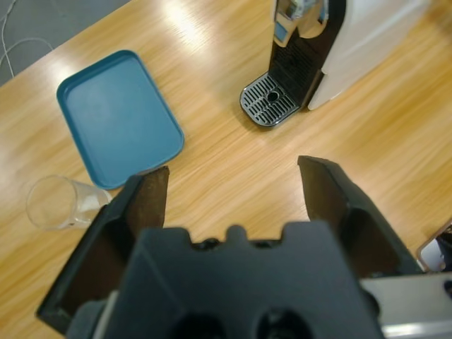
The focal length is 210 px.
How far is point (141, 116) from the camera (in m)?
0.374
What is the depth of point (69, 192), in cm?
32.1
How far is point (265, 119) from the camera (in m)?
0.343
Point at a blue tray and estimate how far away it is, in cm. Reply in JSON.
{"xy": [124, 128], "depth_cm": 37.1}
